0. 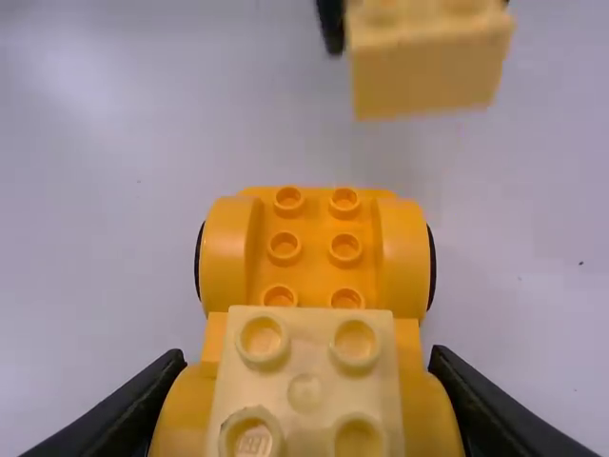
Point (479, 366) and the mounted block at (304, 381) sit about 7 centimeters from each other.
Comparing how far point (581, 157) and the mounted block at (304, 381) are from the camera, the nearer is the mounted block at (304, 381).
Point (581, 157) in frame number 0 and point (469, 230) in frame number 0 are 7 centimeters apart.
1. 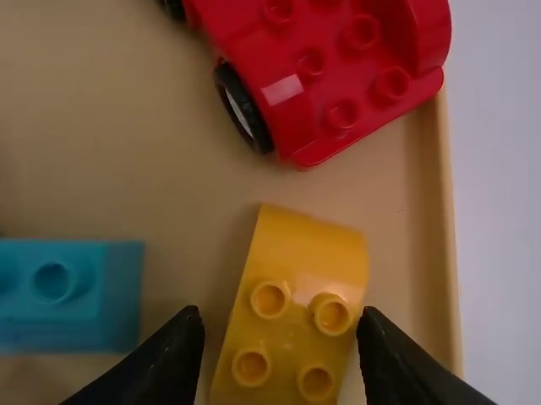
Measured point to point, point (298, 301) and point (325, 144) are 4 centimeters apart.
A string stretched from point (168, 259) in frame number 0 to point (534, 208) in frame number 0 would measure 14 centimeters.
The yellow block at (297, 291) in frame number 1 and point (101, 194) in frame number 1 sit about 7 centimeters from each other.
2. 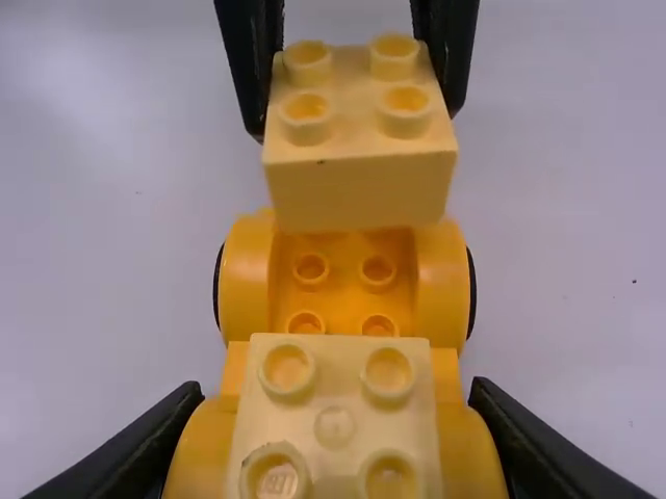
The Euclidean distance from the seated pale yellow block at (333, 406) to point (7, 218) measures 15 centimeters.
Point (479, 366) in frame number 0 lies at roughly 11 centimeters from the camera.
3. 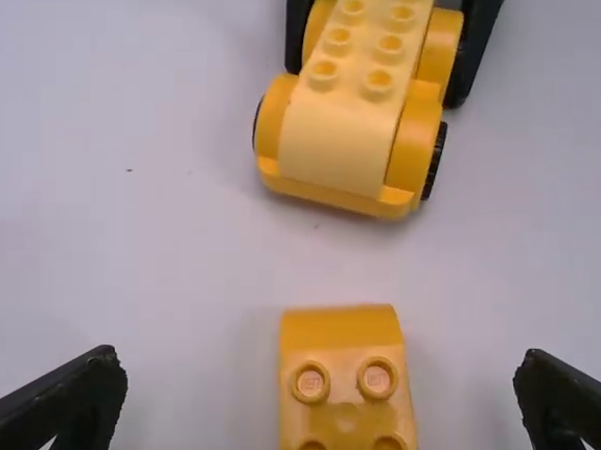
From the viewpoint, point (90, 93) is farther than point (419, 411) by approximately 7 centimeters.
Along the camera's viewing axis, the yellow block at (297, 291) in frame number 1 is 9 centimeters out.
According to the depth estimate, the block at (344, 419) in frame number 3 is 9 centimeters from the camera.
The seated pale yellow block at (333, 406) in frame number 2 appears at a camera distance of 7 centimeters.
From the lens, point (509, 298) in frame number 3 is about 13 centimeters away.
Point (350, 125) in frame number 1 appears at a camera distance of 9 centimeters.
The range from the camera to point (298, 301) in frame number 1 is 9 centimeters.
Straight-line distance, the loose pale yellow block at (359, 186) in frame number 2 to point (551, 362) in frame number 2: 8 centimeters.
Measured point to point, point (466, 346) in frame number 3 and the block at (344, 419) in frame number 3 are 5 centimeters apart.
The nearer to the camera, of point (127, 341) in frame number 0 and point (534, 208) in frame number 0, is point (127, 341) in frame number 0.
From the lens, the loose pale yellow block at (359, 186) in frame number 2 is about 7 centimeters away.
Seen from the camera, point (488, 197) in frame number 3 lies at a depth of 14 centimeters.
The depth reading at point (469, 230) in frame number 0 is 13 centimeters.
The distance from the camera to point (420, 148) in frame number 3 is 11 centimeters.
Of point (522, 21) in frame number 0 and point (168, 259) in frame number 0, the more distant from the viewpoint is point (522, 21) in frame number 0.
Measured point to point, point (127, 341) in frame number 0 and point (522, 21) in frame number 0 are 26 centimeters apart.
